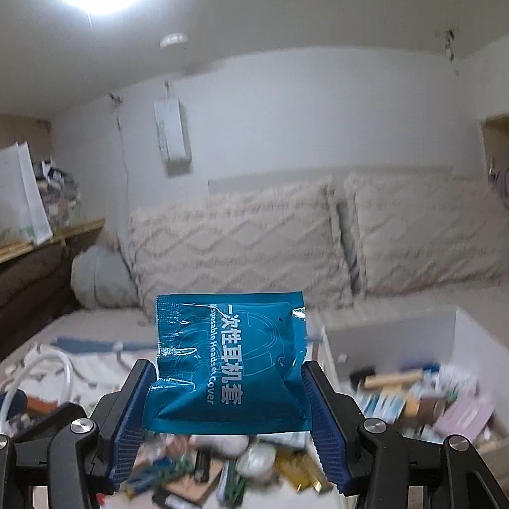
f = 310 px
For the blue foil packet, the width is six centimetres.
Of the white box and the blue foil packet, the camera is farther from the white box.
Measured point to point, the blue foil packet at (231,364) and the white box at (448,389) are forty-six centimetres apart.
